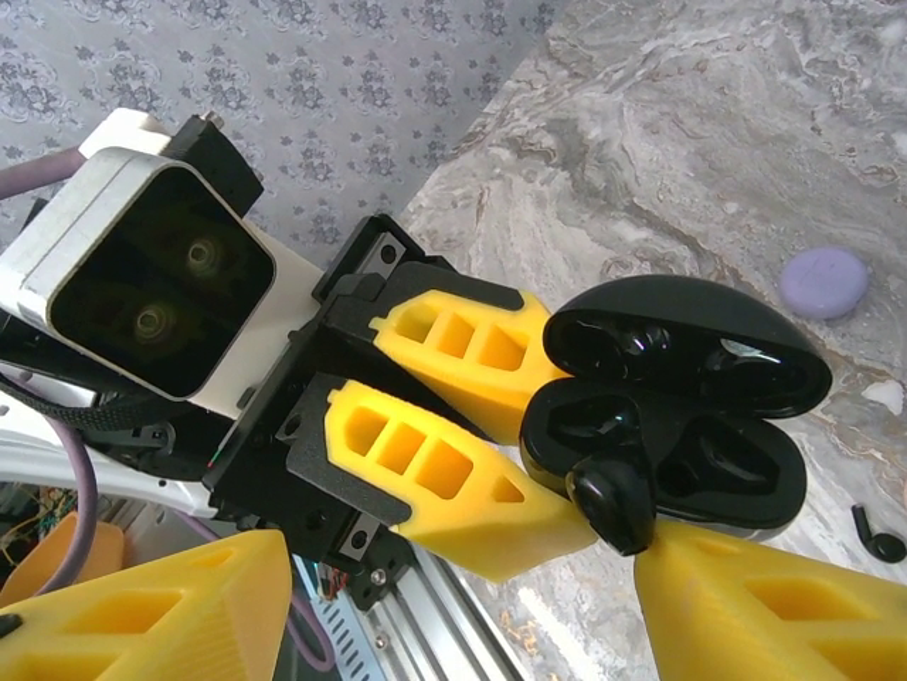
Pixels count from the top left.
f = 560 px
To get the black case at 682,362 over to the lilac round disc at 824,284, would it have to go right or left in the image?
right
left or right: which way does the black earbud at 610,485 go to reach the lilac round disc?
right
Tell me whether the black earbud has to head closer to the camera or farther from the camera to reach the lilac round disc.
farther
what vertical direction in the picture gets the gripper closer to the black case at 682,362, down or up?
up
Does moving the lilac round disc to where the black case at 682,362 is mean moving it farther from the camera or closer to the camera?
closer
Vertically in the frame, which direction is the black case at 682,362 from the black earbud: down or up?
up
Which way, up or down in the image, would the lilac round disc have to slide to end up at the black earbud?
down
